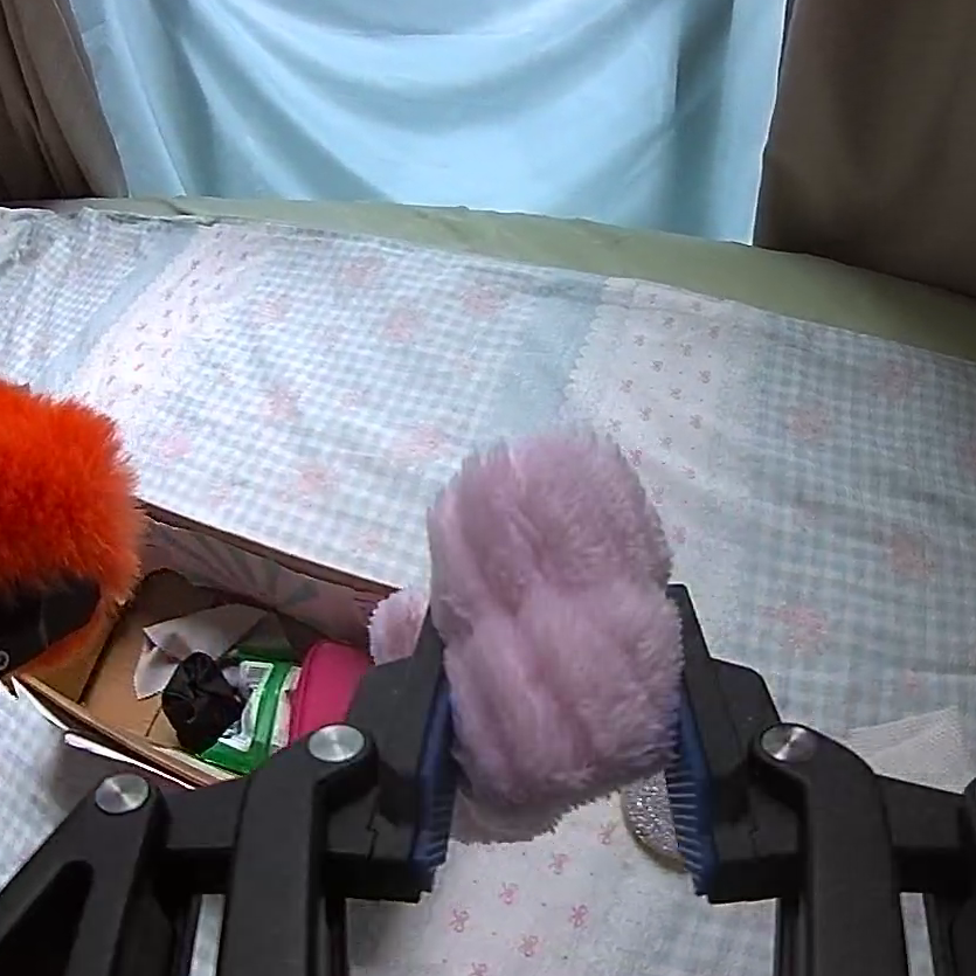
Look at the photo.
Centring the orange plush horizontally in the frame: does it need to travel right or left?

right

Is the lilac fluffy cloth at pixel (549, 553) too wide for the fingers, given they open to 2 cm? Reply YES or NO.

YES

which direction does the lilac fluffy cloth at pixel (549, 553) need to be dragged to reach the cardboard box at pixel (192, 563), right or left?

left

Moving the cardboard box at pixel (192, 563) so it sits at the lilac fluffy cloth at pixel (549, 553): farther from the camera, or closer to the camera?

closer

